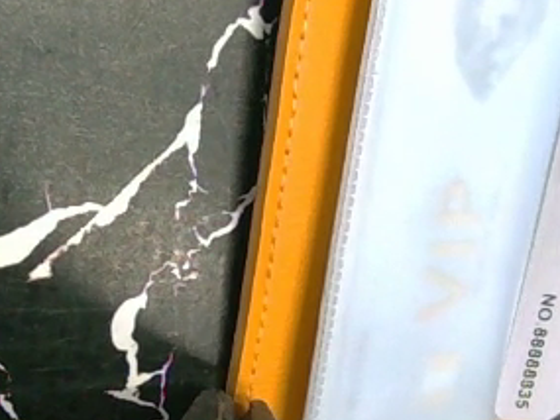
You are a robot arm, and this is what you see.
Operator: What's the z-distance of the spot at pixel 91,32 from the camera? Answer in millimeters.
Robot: 123 mm.
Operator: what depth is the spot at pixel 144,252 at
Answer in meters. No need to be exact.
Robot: 0.13 m.
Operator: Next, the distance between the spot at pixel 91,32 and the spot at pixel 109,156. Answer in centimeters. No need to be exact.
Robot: 2 cm.
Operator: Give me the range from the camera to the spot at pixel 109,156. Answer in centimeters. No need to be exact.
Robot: 13 cm.
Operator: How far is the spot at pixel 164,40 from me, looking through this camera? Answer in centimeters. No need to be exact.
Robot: 13 cm.
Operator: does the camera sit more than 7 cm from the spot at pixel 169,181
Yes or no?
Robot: Yes.
